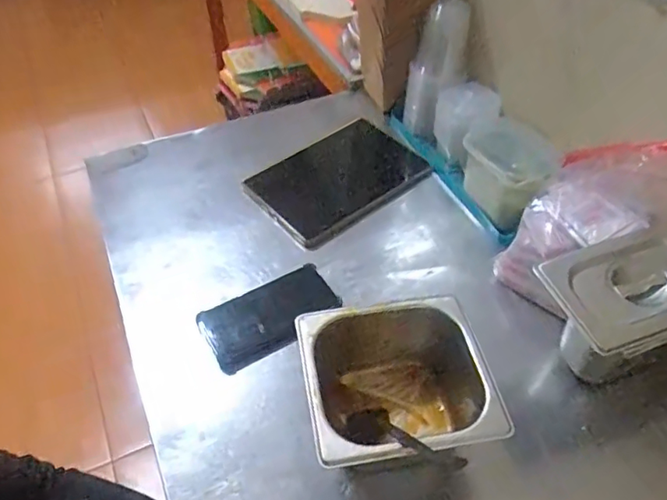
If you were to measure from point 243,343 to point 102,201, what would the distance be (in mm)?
325

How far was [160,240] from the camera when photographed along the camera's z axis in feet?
2.49

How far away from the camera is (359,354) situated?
0.61 m

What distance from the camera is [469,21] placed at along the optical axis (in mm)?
801

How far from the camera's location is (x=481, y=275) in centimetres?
75.5

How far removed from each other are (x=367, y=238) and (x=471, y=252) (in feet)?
0.49

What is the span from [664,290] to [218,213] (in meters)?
0.56

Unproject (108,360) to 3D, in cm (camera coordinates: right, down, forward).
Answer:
(-32.0, 15.8, 78.2)

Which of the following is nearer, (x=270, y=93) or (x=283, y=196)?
(x=283, y=196)

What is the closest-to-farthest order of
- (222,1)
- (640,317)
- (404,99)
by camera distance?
1. (640,317)
2. (404,99)
3. (222,1)

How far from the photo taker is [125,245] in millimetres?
746

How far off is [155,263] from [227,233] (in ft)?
0.35

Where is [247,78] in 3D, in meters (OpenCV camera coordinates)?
(-0.306, -0.611, 1.951)

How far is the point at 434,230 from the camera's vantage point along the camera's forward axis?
2.583 ft

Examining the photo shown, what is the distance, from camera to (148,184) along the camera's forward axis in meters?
0.84

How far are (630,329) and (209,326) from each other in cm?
45.2

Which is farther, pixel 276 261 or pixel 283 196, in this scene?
pixel 283 196

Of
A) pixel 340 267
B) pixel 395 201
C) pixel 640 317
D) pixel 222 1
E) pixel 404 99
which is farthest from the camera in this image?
pixel 222 1

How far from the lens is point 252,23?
1.92 m

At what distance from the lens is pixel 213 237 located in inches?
30.28

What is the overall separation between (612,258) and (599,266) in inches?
0.69

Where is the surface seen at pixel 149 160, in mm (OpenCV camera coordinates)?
(-294, -144, 880)
